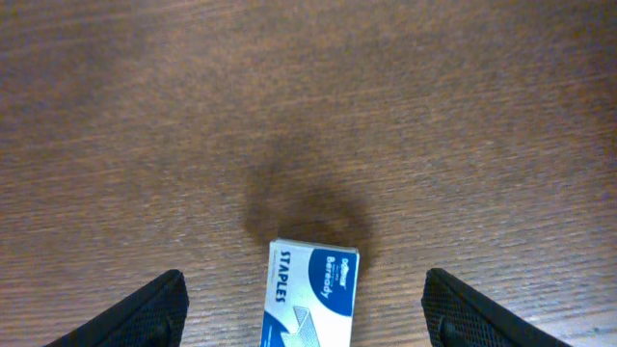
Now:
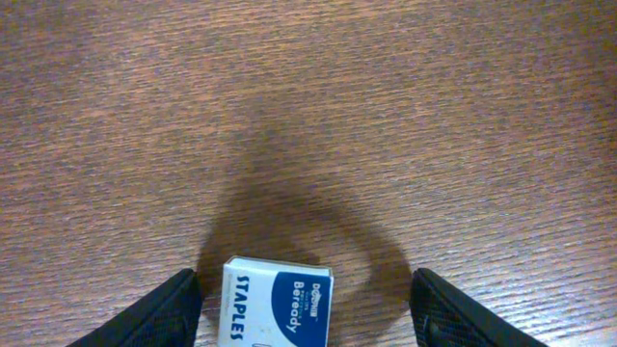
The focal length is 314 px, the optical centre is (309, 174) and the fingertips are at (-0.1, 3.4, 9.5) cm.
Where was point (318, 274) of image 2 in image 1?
[347, 251]
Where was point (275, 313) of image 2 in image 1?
[311, 282]
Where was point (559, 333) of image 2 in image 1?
[565, 314]
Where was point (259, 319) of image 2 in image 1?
[298, 286]
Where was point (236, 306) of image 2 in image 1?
[280, 275]
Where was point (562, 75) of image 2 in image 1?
[568, 82]
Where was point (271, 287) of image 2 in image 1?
[308, 261]
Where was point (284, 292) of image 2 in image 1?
[319, 265]
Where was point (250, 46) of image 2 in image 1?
[290, 65]
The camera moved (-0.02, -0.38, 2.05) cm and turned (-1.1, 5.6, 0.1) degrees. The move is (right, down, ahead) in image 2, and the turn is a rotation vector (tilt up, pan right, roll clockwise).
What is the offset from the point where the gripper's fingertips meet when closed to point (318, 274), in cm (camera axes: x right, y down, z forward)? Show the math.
In image 1: (347, 251)
Lens distortion: small
With the camera's turn undone = (347, 251) rotated by (1.1, -5.6, -0.1) degrees = (316, 244)
Disparity in y = 244 - 274 = -30 px
Pixels from centre = 244 - 174 = 70 px
Depth = (focal length * move down - pixels from centre * move ahead) / disparity = (314 * (-0.38) - 70 * 2.05) / (-30) = (-119.32 - 143.5) / (-30) = -262.82 / (-30) = 8.8 cm
Right of the camera = (x - centre x) * depth / focal length = (318 - 309) * 8.8 / 314 = 0.3 cm
Down from the camera = (y - centre y) * depth / focal length = (274 - 174) * 8.8 / 314 = 2.8 cm
Offset = (right, down, depth) - fingertips = (0.3, 2.8, 8.8) - (-0.1, 3.4, 9.5) = (0.4, -0.6, -0.7) cm
Between the fingers? yes
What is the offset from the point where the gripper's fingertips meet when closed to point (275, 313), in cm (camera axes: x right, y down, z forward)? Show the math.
In image 1: (311, 282)
Lens distortion: small
With the camera's turn undone = (311, 282) rotated by (1.1, -5.6, -0.1) degrees = (280, 276)
Disparity in y = 276 - 313 = -37 px
Pixels from centre = 276 - 174 = 102 px
Depth = (focal length * move down - pixels from centre * move ahead) / disparity = (314 * (-0.38) - 102 * 2.05) / (-37) = (-119.32 - 209.1) / (-37) = -328.42 / (-37) = 8.9 cm
Right of the camera = (x - centre x) * depth / focal length = (275 - 309) * 8.9 / 314 = -1.0 cm
Down from the camera = (y - centre y) * depth / focal length = (313 - 174) * 8.9 / 314 = 3.9 cm
Offset = (right, down, depth) - fingertips = (-1.0, 3.9, 8.9) - (-0.1, 3.4, 9.5) = (-0.9, 0.5, -0.6) cm
Between the fingers? yes
